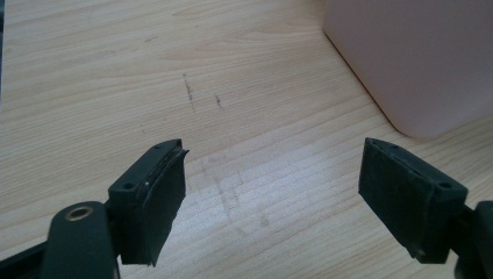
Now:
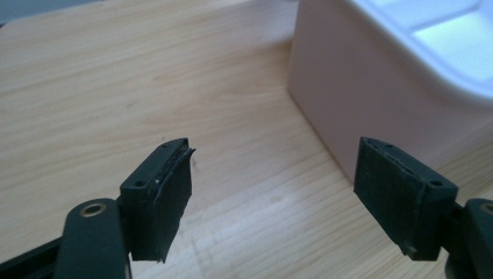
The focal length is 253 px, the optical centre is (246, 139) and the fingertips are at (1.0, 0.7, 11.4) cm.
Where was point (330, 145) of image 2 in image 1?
[371, 90]
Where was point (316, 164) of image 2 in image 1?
[355, 107]
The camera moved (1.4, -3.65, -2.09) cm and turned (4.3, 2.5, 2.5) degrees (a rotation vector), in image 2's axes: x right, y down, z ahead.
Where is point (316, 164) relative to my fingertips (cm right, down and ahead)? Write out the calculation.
Match in image 1: (355, 107)
Lens distortion: small
Without the rotation = (355, 107) rotated by (-4.3, -2.5, -2.5) degrees = (340, 122)
Parallax in y = 122 - 164 = -42 px
Pixels from centre = 122 - 139 = -17 px
Depth = (focal length * move down - pixels from centre * move ahead) / parallax = (253 * (-3.65) - (-17) * (-2.09)) / (-42) = (-923.45 - 35.53) / (-42) = -958.98 / (-42) = 22.8 cm
Right of the camera = (x - centre x) * depth / focal length = (316 - 246) * 22.8 / 253 = 6.3 cm
Down from the camera = (y - centre y) * depth / focal length = (164 - 139) * 22.8 / 253 = 2.3 cm
From the fingertips = (right, down, depth) - fingertips = (6.3, 2.3, 22.8) - (1.0, 0.7, 11.4) = (5.3, 1.6, 11.4) cm
Between the fingers? no
